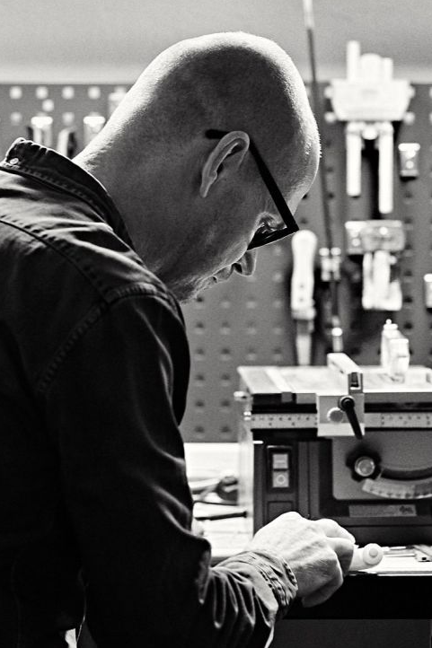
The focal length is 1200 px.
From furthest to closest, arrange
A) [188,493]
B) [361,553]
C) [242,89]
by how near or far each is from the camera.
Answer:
[361,553] > [242,89] > [188,493]

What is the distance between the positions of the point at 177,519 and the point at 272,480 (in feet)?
2.94

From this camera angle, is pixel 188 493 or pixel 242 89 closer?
pixel 188 493

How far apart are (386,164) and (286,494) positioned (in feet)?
3.45

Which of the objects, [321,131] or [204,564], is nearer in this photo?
[204,564]

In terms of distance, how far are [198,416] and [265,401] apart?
94 cm

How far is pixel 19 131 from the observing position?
9.22 feet

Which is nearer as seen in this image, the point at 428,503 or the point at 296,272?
the point at 428,503

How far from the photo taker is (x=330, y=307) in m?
2.79

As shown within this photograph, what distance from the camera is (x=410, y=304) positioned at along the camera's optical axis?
9.26 ft

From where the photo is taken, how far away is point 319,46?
2825 millimetres

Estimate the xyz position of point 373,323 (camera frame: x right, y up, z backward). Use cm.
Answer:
(37, 0, -282)

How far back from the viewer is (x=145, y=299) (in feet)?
3.42

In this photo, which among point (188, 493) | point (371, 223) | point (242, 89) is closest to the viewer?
point (188, 493)

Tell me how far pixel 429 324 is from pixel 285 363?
351 mm

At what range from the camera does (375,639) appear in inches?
73.8

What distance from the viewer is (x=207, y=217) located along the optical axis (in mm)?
1268

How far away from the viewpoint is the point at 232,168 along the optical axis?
4.16ft

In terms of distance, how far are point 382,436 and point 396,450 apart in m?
0.03

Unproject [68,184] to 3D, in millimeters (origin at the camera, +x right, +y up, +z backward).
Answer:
(-143, 135, -1165)

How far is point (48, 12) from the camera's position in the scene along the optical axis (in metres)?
2.80

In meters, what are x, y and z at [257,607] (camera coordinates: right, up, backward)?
(0.04, -0.28, -1.19)

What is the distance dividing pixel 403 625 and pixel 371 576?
157 mm
